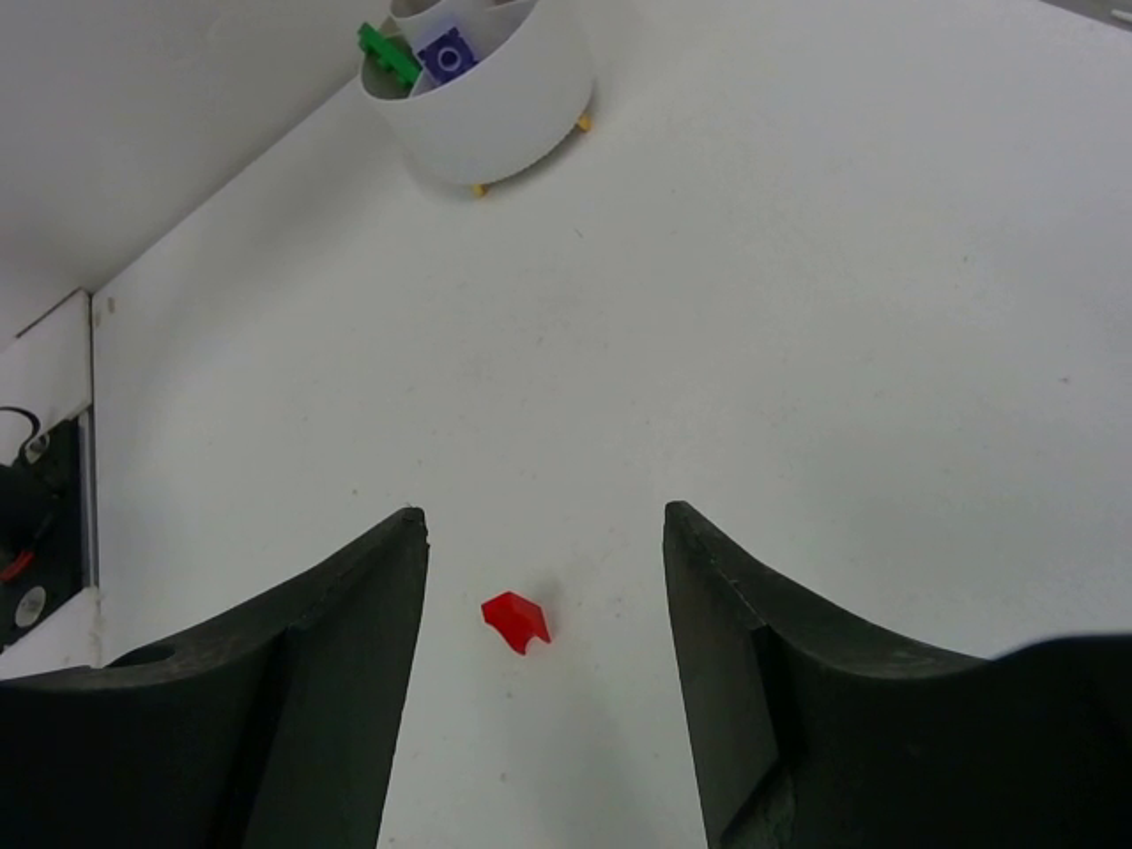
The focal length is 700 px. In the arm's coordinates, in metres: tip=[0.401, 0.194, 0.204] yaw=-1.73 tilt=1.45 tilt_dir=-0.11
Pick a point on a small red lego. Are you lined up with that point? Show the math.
Small red lego: pixel (517, 618)
Spot straight below the gripper: (724, 691)
Offset right in the picture: about -0.086 m
Offset up in the picture: about 0.036 m
Picture right, in the arm's axes = (cos(yaw), sin(yaw)) = (cos(-1.73), sin(-1.73)) = (-0.159, -0.987)
Picture up, in the arm's axes = (-sin(yaw), cos(yaw)) = (0.987, -0.159)
Move = offset right * picture right + offset up * picture up = -0.086 * (-0.159, -0.987) + 0.036 * (0.987, -0.159) = (0.049, 0.079) m
New position = tip + move = (0.401, 0.194) + (0.049, 0.079) = (0.450, 0.273) m
Distance to move = sqrt(0.049^2 + 0.079^2) = 0.093 m
Lined up (within 0.02 m)? 0.093 >= 0.02, so no
